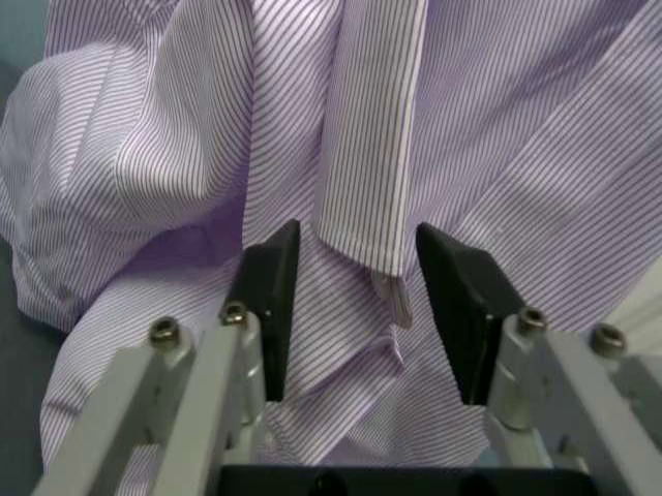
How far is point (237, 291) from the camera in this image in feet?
0.33

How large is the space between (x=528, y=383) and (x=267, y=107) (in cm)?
12.1

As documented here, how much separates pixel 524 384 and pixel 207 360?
0.264ft

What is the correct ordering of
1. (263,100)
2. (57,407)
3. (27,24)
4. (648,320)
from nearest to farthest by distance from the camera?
(263,100)
(57,407)
(27,24)
(648,320)

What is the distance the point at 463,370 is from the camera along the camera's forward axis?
4.26 inches

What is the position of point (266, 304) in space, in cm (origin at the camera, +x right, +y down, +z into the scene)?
(-1.8, 1.2, 9.7)

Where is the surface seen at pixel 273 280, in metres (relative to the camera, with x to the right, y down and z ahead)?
(-0.017, 0.007, 0.107)

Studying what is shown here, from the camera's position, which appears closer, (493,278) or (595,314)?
(493,278)

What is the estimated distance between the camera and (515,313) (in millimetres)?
96

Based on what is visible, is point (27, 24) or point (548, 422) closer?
point (548, 422)

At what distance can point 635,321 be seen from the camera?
837 millimetres

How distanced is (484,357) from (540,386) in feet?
0.06

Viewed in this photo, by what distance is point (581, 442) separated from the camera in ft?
0.22

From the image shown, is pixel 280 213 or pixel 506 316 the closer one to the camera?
pixel 506 316

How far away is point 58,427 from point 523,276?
0.27 m

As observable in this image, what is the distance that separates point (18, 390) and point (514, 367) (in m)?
0.32

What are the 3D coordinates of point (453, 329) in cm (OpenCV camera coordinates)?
(4.3, 2.0, 11.5)

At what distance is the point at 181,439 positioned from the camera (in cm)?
6.0

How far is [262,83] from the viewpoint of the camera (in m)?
0.14

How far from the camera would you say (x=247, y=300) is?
9.9cm

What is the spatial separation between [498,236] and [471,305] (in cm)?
8.4

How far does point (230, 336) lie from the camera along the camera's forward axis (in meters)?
0.08

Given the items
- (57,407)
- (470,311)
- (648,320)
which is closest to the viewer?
(470,311)
